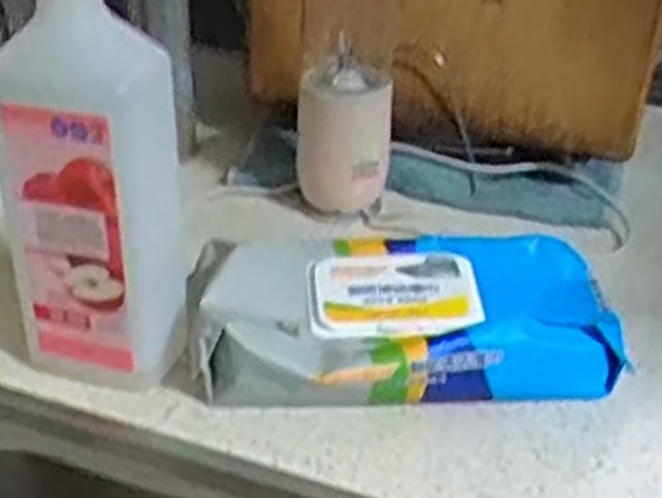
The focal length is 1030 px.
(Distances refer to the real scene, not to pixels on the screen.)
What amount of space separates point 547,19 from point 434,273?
249 millimetres

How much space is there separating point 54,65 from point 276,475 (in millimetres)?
262

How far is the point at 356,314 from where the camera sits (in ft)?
2.20

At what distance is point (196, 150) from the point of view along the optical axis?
0.94 metres

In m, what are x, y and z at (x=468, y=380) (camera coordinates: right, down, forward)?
(0.083, 0.080, 0.636)

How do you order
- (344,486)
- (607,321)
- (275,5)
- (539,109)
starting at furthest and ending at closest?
(539,109)
(275,5)
(607,321)
(344,486)

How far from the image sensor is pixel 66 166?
578 mm

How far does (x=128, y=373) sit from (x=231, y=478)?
110 millimetres

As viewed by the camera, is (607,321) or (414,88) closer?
(607,321)

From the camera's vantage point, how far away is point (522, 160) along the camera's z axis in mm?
905

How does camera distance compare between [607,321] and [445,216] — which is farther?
[445,216]

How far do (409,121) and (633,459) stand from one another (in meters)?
0.41

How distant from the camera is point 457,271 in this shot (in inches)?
27.26

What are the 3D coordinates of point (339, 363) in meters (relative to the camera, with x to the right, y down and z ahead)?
(0.005, 0.070, 0.629)

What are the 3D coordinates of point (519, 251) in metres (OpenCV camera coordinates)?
(0.125, 0.003, 0.707)

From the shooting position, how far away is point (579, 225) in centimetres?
85.4

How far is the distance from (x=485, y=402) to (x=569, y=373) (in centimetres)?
5.4

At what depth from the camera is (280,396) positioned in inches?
24.96

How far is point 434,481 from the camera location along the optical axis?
0.59 m

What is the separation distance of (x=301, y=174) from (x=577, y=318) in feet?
0.96

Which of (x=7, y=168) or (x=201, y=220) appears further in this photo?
(x=201, y=220)

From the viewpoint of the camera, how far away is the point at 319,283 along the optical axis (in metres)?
0.69

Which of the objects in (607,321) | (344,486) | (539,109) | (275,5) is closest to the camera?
(344,486)
